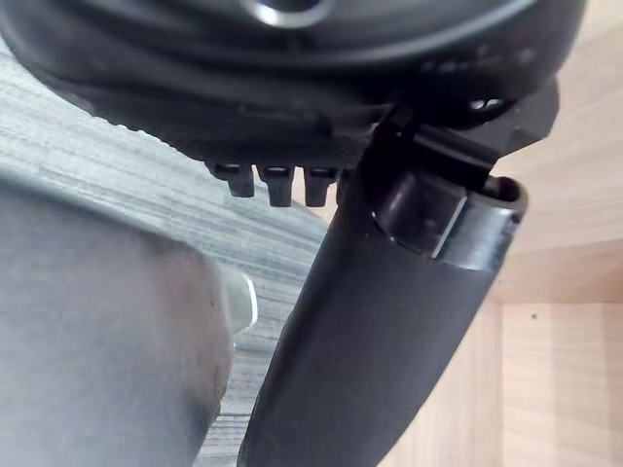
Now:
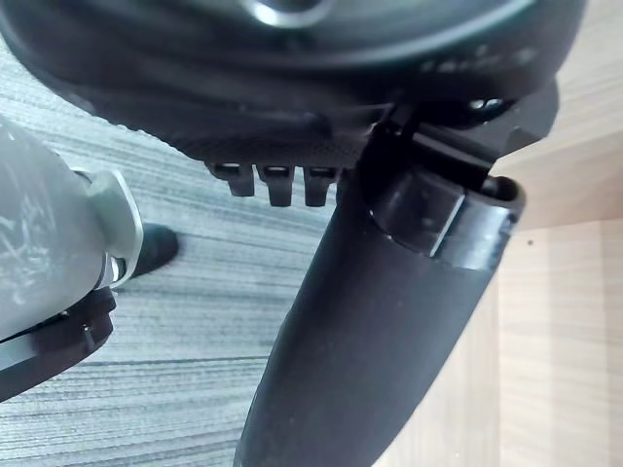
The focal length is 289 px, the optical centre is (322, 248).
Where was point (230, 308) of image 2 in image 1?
[242, 361]
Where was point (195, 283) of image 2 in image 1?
hidden
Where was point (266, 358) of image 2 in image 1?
hidden
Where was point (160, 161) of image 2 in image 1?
[196, 215]
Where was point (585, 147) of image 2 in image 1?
[590, 245]
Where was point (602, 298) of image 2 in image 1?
[605, 380]
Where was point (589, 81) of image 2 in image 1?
[595, 196]
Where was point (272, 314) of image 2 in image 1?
hidden
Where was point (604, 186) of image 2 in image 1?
[606, 276]
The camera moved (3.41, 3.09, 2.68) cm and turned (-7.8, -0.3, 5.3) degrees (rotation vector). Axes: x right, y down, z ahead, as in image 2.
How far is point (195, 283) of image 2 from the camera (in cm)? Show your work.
Match in image 1: hidden, so can't triangulate
Depth ≈ 43.9 cm
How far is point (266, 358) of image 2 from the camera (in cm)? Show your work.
Match in image 1: hidden, so can't triangulate
Depth ≈ 48.0 cm
